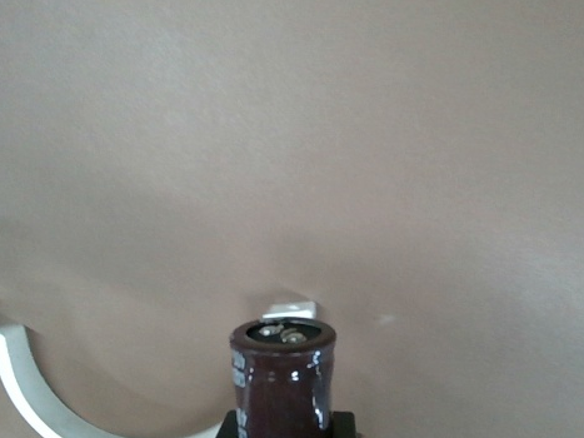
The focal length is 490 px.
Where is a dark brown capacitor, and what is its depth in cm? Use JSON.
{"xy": [280, 394], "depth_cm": 12.5}
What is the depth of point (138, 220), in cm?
27.5
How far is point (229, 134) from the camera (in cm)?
26.7
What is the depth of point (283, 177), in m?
0.270
